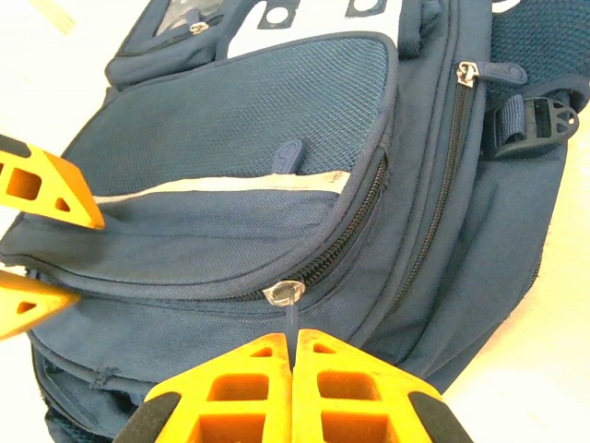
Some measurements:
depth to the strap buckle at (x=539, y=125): 0.18 m.
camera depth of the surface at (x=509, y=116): 0.19 m.
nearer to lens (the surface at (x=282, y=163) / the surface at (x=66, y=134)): The surface at (x=282, y=163).
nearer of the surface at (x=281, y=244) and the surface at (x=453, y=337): The surface at (x=281, y=244).
